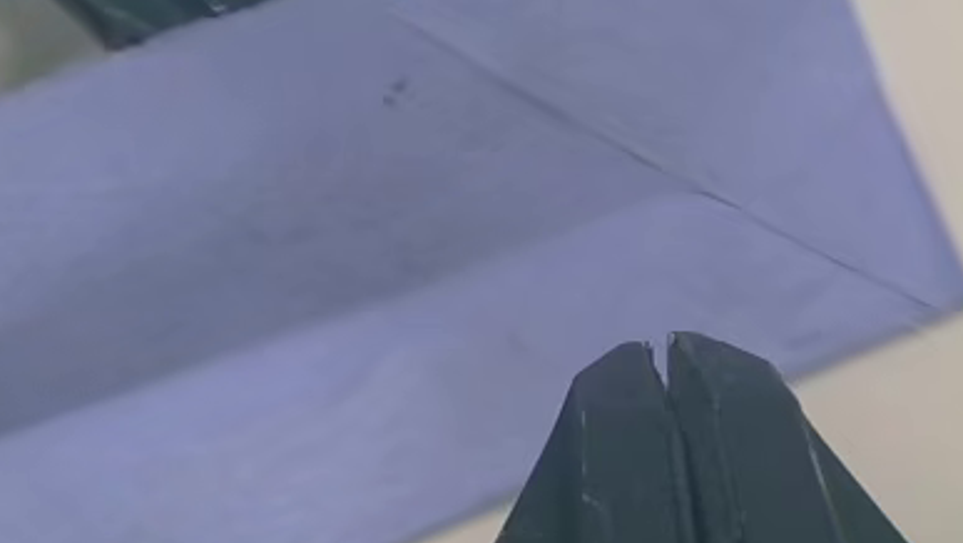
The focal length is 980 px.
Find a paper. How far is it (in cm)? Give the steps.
Pixel: (175, 327)
Edges: (258, 7), (450, 521)
Size in pixels = √((450 − 258)² + (521 − 7)²) = 549 px
Real size ≈ 6.5 cm
Distance from the camera = focal length × real size ÷ size in pixels = 980 × 6.5 ÷ 549 = 11.6 cm
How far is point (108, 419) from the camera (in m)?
0.128
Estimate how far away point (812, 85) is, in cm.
13.5
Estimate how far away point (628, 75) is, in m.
0.126
